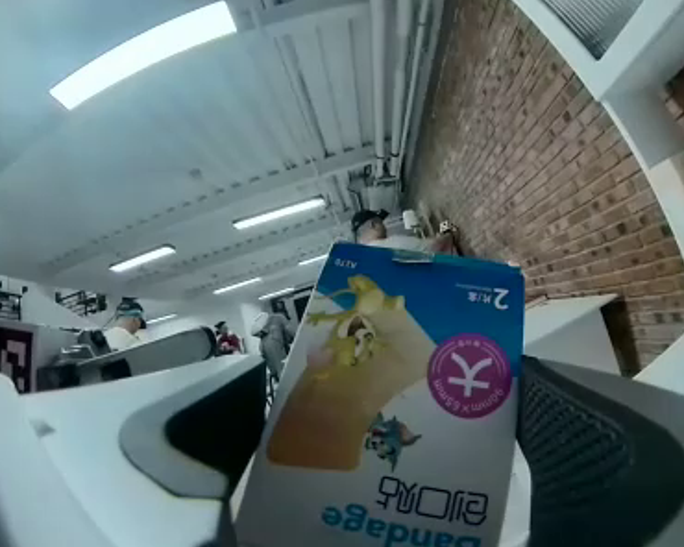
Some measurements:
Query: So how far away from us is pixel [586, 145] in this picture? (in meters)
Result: Close to 0.721 meters.
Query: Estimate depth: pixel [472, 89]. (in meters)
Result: It's roughly 1.315 meters from the lens.
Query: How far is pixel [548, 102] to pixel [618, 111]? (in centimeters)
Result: Roughly 63.1 centimeters in a straight line.
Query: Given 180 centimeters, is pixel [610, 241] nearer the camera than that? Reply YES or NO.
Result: YES
